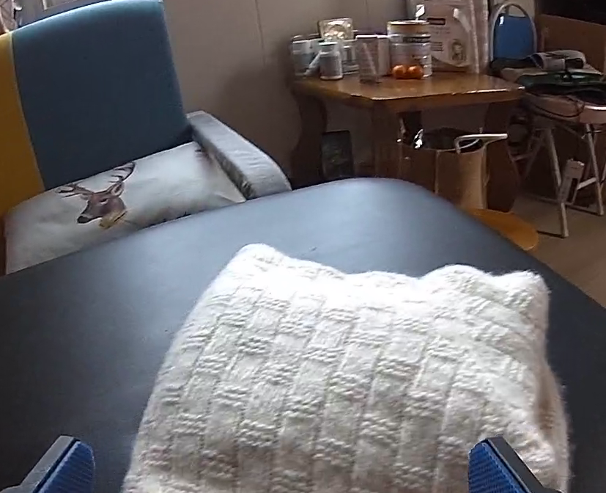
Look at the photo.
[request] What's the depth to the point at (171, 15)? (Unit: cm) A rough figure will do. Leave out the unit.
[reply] 119
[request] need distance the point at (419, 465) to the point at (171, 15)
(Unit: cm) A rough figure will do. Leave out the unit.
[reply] 136
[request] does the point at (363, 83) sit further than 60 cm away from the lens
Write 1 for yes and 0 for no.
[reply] 1
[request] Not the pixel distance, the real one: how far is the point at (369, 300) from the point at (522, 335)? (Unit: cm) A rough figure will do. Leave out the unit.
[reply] 9
